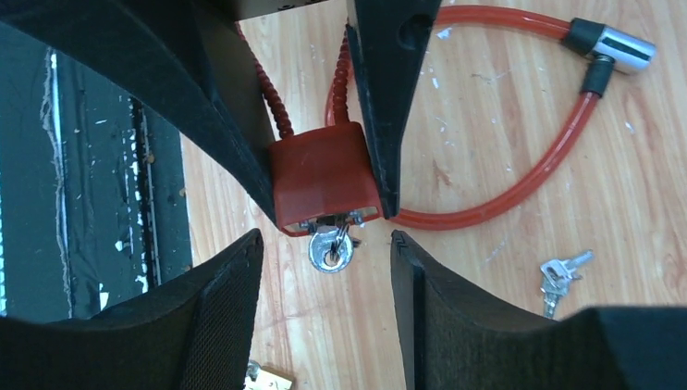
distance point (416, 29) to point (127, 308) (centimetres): 8.2
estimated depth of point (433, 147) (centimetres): 31.2
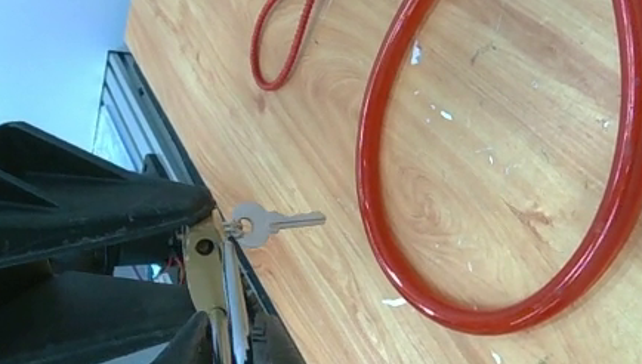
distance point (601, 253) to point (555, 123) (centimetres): 6.1
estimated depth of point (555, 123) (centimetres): 29.0
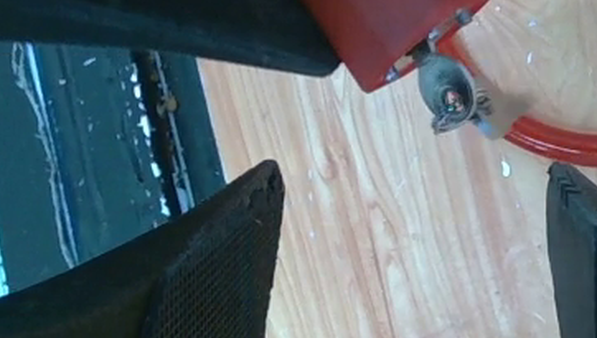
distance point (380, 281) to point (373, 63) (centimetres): 19.2
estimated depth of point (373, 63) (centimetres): 14.4
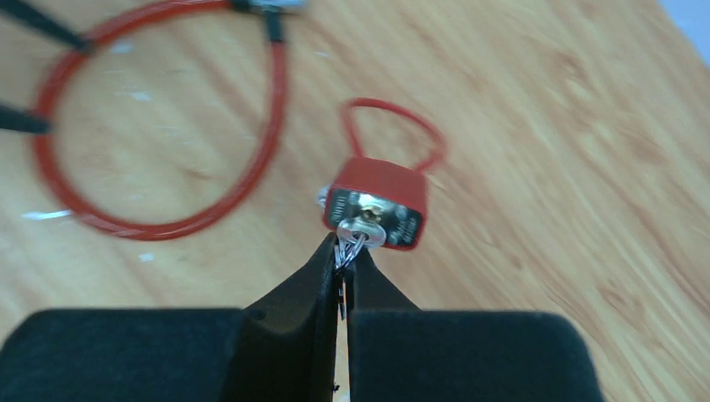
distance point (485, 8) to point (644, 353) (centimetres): 37.6
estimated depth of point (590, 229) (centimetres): 38.2
